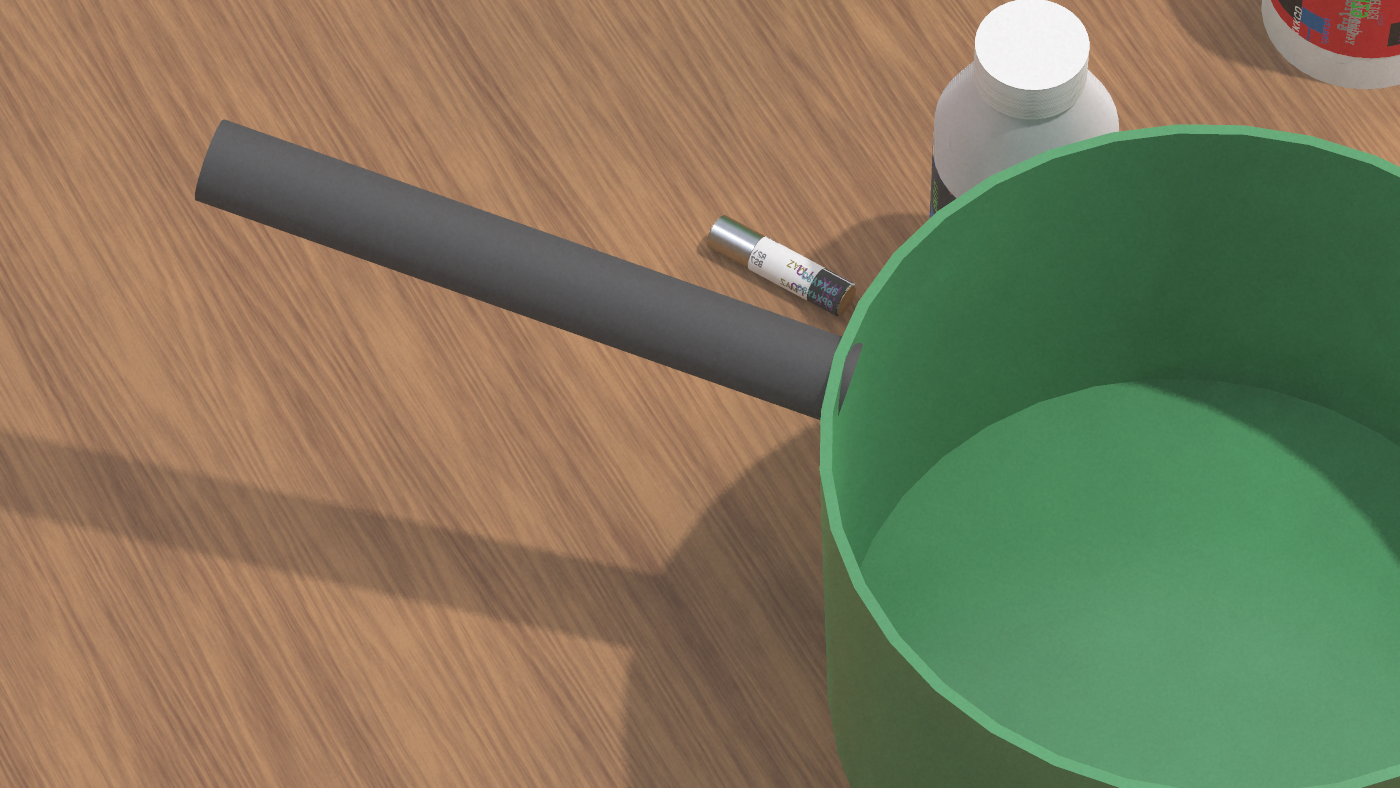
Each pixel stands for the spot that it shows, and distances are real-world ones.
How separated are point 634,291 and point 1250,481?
0.206 meters

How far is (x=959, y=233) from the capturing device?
126.8cm

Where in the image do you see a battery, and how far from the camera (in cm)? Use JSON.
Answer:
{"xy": [781, 265], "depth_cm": 137.8}

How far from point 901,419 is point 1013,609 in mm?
61

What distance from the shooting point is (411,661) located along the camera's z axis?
1.320 metres

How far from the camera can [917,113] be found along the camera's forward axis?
1418mm

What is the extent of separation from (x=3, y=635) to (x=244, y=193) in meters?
0.164

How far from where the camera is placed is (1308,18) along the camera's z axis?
4.606 feet

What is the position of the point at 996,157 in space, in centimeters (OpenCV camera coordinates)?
(7.8, -6.3, 129.9)

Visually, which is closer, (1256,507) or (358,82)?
(1256,507)

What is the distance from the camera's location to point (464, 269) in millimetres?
1236

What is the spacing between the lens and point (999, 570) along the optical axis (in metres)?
1.329

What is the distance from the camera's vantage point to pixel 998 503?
1.341 metres

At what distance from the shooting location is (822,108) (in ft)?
4.658

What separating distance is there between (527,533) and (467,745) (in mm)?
68

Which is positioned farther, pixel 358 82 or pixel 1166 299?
pixel 358 82

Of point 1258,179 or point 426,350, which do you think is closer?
point 1258,179

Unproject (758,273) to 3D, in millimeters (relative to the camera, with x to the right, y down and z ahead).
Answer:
(16, -34, 1383)
